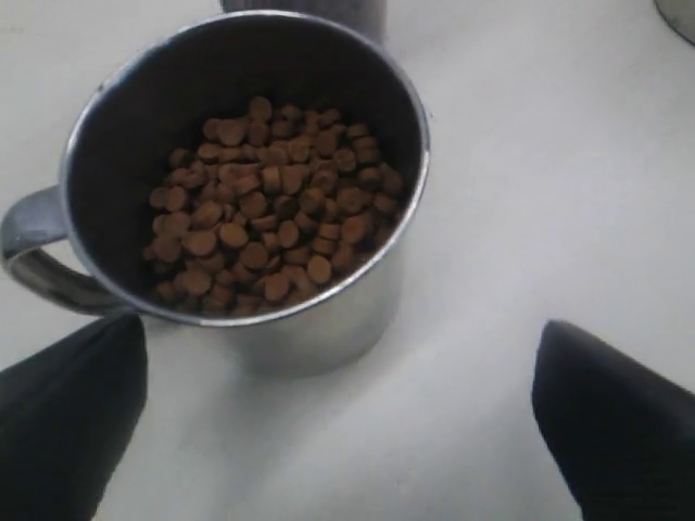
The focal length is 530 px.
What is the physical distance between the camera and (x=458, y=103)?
20.9 cm

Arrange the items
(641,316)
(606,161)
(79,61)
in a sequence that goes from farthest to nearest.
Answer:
(79,61)
(606,161)
(641,316)

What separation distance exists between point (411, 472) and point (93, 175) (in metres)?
0.117

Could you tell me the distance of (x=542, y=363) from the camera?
0.119 metres

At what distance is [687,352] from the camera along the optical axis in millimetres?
164

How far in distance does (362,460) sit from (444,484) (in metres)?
0.024

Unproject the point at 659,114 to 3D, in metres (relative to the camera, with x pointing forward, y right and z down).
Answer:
(0.199, 0.116, -0.045)

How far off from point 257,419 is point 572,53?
0.181 metres

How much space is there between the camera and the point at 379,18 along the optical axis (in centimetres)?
20.4

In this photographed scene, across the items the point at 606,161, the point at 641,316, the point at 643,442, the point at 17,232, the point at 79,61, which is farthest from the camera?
the point at 79,61

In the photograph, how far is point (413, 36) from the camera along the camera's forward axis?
8.83 inches

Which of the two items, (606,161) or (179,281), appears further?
(606,161)

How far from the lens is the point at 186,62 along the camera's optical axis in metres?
0.136

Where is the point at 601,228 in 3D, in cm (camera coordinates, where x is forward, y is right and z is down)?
(18.3, 8.7, -0.3)

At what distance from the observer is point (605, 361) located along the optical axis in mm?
98

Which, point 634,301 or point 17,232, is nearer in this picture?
point 17,232

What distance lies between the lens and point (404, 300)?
0.178m

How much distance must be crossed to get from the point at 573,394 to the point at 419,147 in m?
0.058

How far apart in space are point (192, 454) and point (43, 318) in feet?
0.237

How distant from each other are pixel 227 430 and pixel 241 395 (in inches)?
0.42

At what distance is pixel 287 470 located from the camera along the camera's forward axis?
0.159 metres

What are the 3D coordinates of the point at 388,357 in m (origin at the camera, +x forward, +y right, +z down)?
(0.170, 0.014, 0.039)

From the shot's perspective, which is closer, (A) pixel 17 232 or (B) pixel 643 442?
(B) pixel 643 442
